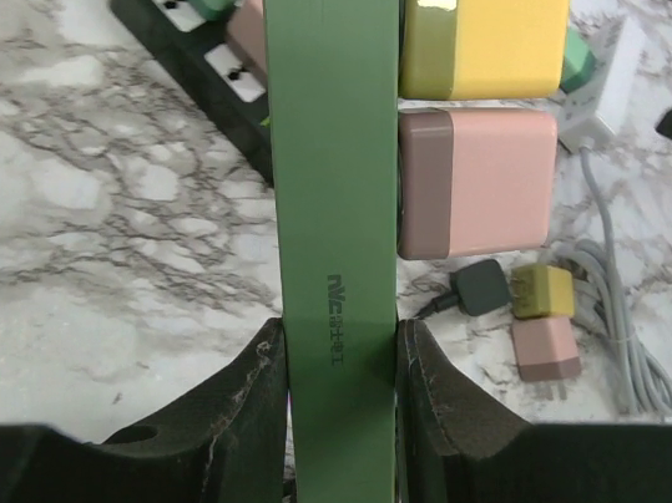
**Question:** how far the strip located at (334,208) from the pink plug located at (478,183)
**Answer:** 45 mm

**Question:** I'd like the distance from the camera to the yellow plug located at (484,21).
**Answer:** 132 mm

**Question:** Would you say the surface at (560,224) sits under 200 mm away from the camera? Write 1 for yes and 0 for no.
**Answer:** 0

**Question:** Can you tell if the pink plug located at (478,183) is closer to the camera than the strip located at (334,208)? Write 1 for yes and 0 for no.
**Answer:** 0

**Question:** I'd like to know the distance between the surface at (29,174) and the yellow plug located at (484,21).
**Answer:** 241 mm

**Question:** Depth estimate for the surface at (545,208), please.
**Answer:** 151 mm

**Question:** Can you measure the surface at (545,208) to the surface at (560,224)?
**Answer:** 348 mm

